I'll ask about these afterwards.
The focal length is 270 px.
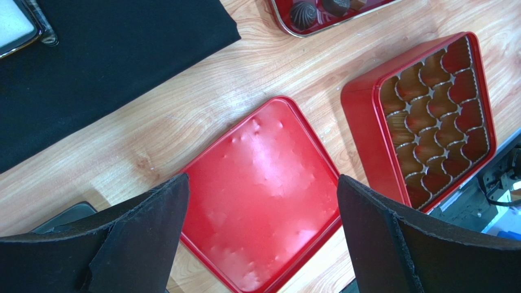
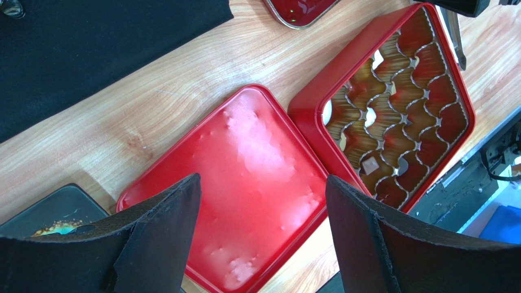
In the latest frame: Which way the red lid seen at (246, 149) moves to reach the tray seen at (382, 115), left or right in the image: right.
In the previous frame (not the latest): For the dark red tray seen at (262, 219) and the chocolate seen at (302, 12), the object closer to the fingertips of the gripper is the dark red tray.
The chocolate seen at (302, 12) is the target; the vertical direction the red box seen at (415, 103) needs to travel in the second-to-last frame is up.
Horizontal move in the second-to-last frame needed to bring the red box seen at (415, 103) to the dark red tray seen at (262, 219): left.
